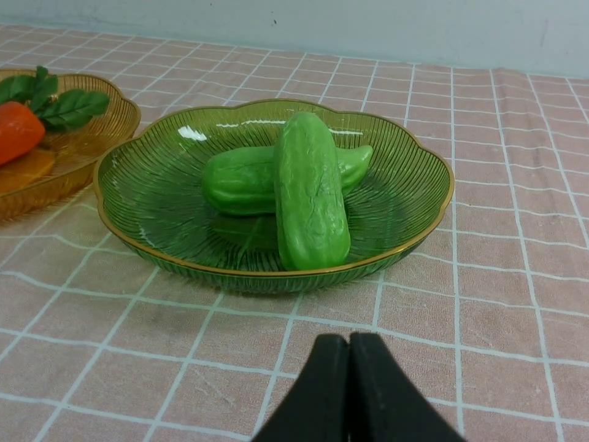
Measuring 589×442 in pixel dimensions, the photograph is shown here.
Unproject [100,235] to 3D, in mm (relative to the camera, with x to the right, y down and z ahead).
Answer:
(-134, 10, 396)

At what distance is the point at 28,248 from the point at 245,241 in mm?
141

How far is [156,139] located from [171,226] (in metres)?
0.094

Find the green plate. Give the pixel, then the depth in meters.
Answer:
(128, 184), 0.420 meters

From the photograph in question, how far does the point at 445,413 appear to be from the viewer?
0.889ft

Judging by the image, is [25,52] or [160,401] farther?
[25,52]

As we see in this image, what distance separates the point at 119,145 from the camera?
423 millimetres

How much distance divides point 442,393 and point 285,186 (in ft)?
0.492

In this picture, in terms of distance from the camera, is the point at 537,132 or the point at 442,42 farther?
the point at 442,42

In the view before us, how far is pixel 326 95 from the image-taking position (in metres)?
0.631

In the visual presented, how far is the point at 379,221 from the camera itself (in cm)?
40.9

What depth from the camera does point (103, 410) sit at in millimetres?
276

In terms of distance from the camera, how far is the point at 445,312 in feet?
1.083

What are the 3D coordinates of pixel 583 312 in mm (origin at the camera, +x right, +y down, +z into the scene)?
(177, 56, 331)

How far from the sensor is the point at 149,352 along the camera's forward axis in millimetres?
306

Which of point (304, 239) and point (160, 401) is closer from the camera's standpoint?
point (160, 401)

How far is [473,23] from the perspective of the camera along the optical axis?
0.696m

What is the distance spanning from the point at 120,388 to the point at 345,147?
277mm
